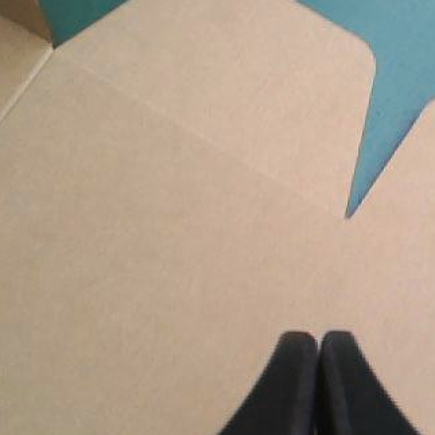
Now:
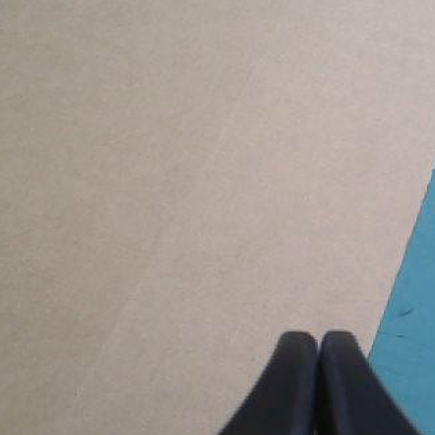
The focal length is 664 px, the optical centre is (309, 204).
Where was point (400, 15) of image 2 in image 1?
out of view
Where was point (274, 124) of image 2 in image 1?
hidden
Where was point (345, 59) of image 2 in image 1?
[371, 333]
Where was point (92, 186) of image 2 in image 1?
out of view
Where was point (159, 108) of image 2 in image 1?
[181, 375]
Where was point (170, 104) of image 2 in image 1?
[192, 371]
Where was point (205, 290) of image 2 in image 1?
out of view
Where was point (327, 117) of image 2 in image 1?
hidden
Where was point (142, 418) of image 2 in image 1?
out of view
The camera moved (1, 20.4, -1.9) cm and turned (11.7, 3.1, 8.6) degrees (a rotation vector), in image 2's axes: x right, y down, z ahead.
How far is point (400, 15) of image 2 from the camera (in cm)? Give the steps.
In image 1: out of view, so can't triangulate
Depth by eye ≈ 35.9 cm
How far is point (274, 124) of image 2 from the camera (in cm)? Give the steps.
In image 1: hidden, so can't triangulate
Depth by eye ≈ 32.1 cm
